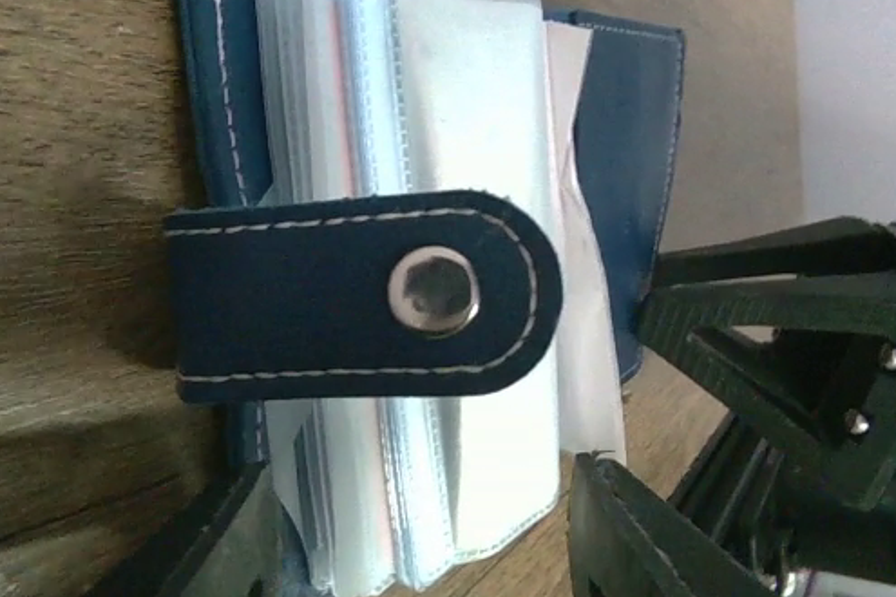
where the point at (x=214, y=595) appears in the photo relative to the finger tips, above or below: below
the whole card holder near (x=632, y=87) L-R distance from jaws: 2 inches right
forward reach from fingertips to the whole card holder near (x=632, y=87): 4 inches
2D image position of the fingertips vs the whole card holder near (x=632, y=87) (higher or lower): lower
